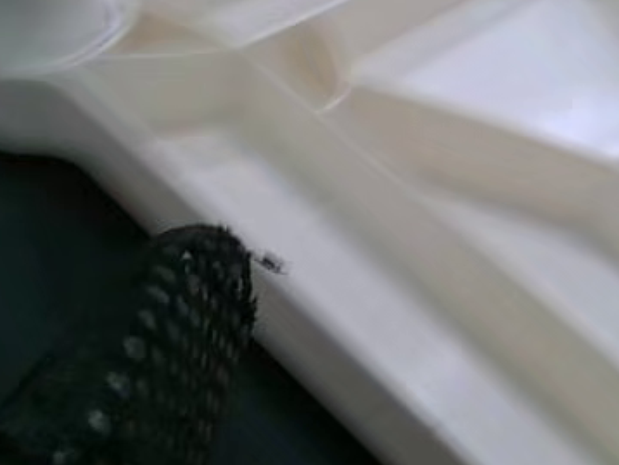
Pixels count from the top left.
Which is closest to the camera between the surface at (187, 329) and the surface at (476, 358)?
surface at (187, 329)
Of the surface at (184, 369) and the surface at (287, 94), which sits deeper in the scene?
surface at (287, 94)
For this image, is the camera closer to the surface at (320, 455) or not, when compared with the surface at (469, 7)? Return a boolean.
true
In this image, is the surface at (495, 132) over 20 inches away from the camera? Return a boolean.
false
